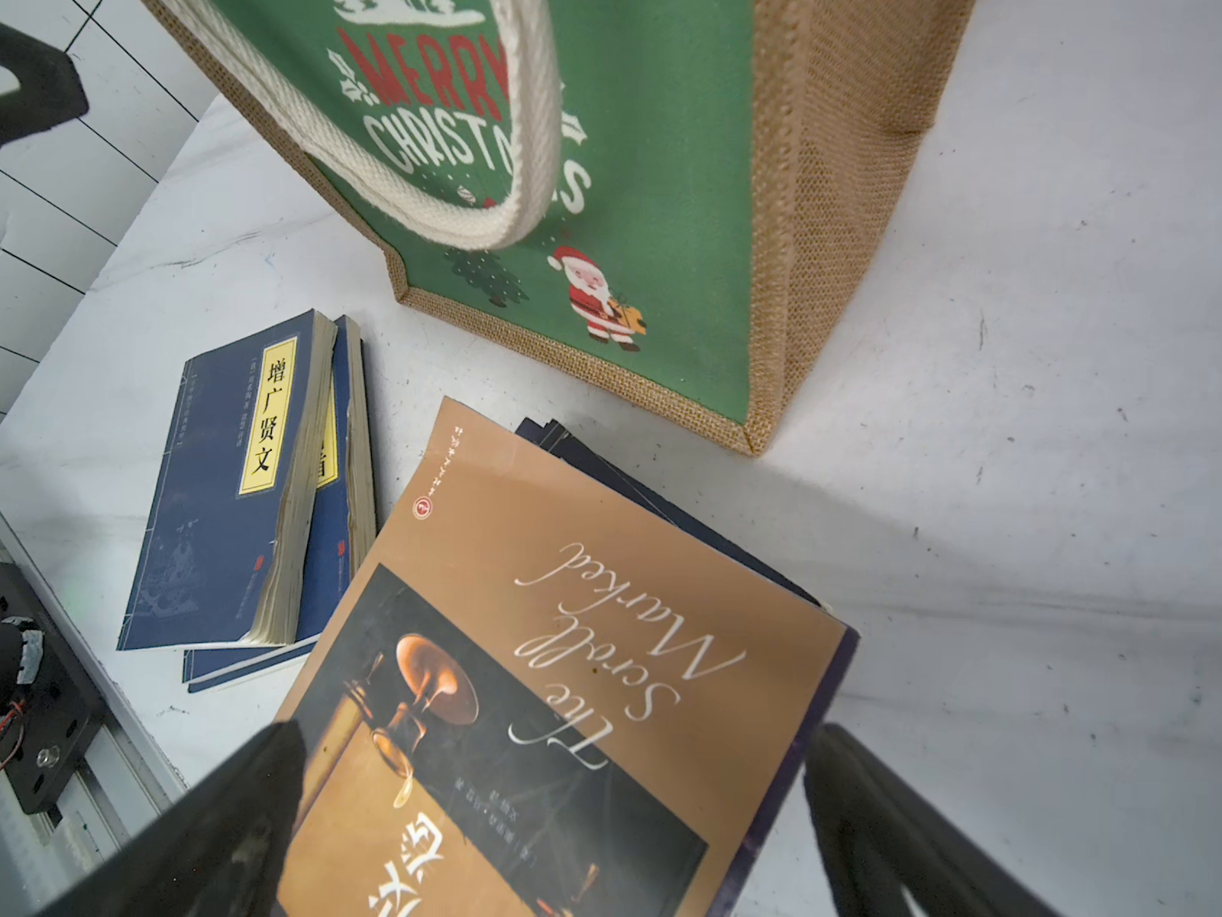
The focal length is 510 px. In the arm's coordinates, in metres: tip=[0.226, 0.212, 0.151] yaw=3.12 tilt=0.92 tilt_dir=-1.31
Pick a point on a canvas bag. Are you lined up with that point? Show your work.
Canvas bag: pixel (621, 179)
Where the gripper would land, going straight down: (625, 731)
Offset right in the picture ≈ 0.015 m
Offset up in the picture ≈ 0.144 m
Picture right, in the arm's axes = (cos(yaw), sin(yaw)) = (cos(3.12), sin(3.12)) = (-1.000, 0.022)
Picture up, in the arm's axes = (-sin(yaw), cos(yaw)) = (-0.022, -1.000)
Move = offset right × picture right + offset up × picture up = 0.015 × (-1.000, 0.022) + 0.144 × (-0.022, -1.000) = (-0.018, -0.144) m
Target = tip + move = (0.226, 0.212) + (-0.018, -0.144) = (0.208, 0.068) m
Distance to move = √((-0.018)² + (-0.144)²) = 0.145 m
Lined up (within 0.02 m)? 0.145 ≥ 0.02, so no
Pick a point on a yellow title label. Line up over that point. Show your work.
Yellow title label: pixel (275, 380)
Where the gripper would land, going straight down: (625, 731)
Offset right in the picture ≈ -0.220 m
Offset up in the picture ≈ 0.172 m
Picture right, in the arm's axes = (cos(yaw), sin(yaw)) = (cos(3.12), sin(3.12)) = (-1.000, 0.022)
Picture up, in the arm's axes = (-sin(yaw), cos(yaw)) = (-0.022, -1.000)
Move = offset right × picture right + offset up × picture up = -0.220 × (-1.000, 0.022) + 0.172 × (-0.022, -1.000) = (0.216, -0.177) m
Target = tip + move = (0.226, 0.212) + (0.216, -0.177) = (0.442, 0.035) m
Distance to move = √(0.216² + (-0.177)²) = 0.279 m
Already lined up (within 0.02 m)? 0.279 ≥ 0.02, so no
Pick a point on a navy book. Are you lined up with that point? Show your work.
Navy book: pixel (218, 575)
Where the gripper would land, going straight down: (625, 731)
Offset right in the picture ≈ -0.232 m
Offset up in the picture ≈ 0.062 m
Picture right, in the arm's axes = (cos(yaw), sin(yaw)) = (cos(3.12), sin(3.12)) = (-1.000, 0.022)
Picture up, in the arm's axes = (-sin(yaw), cos(yaw)) = (-0.022, -1.000)
Move = offset right × picture right + offset up × picture up = -0.232 × (-1.000, 0.022) + 0.062 × (-0.022, -1.000) = (0.231, -0.067) m
Target = tip + move = (0.226, 0.212) + (0.231, -0.067) = (0.457, 0.145) m
Distance to move = √(0.231² + (-0.067)²) = 0.241 m
Lined up (within 0.02 m)? 0.241 ≥ 0.02, so no
